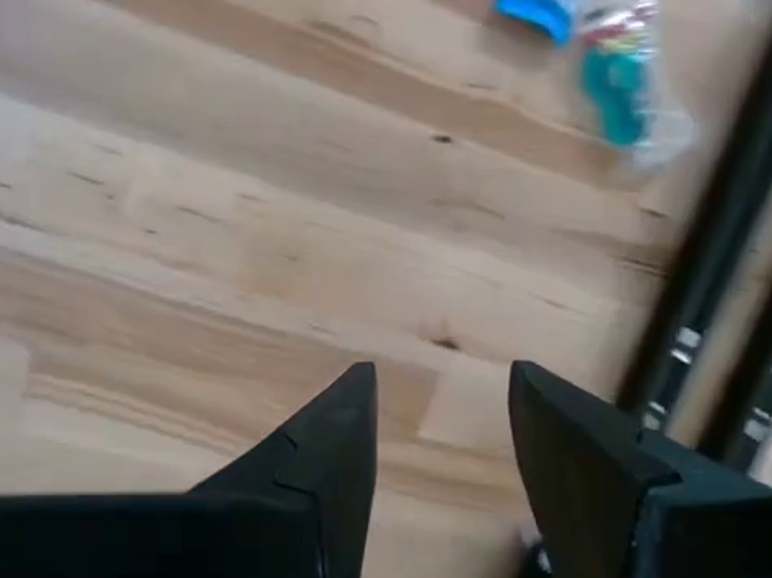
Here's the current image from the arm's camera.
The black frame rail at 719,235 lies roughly 18.6 centimeters from the fingertips.
